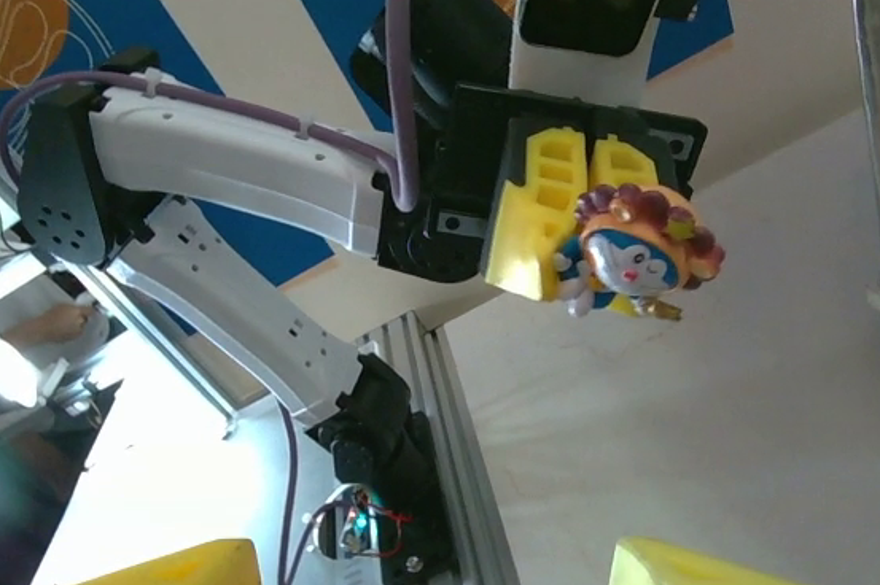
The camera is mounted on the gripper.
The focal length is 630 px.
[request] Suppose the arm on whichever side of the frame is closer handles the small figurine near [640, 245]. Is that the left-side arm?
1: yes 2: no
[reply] 2: no
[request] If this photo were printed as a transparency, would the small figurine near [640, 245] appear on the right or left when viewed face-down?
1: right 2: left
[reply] 2: left
